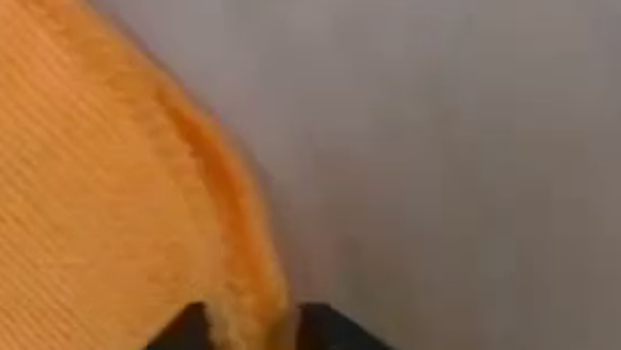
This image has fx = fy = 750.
Are the camera and pixel (132, 215) separated by more than 8 centimetres? True or false?
True.

Now find how far pixel (83, 185) is from pixel (132, 215). Roughly is fine.
~1 centimetre.

Tell me the distance from the camera to pixel (8, 318). Roughly is fine.
~12 centimetres.

Measure the straight-line distance from pixel (419, 249) to pixel (569, 226). Roughly is fine.
~2 centimetres.

